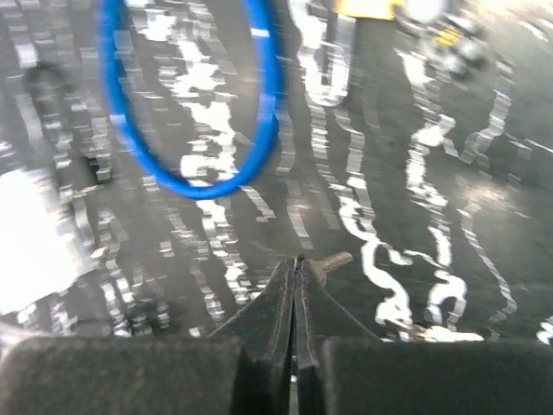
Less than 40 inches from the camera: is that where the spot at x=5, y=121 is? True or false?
True
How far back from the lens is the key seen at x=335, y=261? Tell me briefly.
It's about 11.8 inches away.
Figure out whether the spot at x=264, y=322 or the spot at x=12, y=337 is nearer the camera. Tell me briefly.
Pretty sure it's the spot at x=264, y=322.
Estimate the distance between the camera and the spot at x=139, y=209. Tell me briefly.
Its depth is about 16.1 inches.
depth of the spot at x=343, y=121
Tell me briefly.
Close to 10.4 inches.
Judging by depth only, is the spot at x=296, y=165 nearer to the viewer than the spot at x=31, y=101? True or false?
True
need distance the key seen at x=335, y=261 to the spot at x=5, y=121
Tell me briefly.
Roughly 17.3 inches in a straight line.
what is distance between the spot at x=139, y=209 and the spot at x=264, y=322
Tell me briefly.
approx 13.8 inches
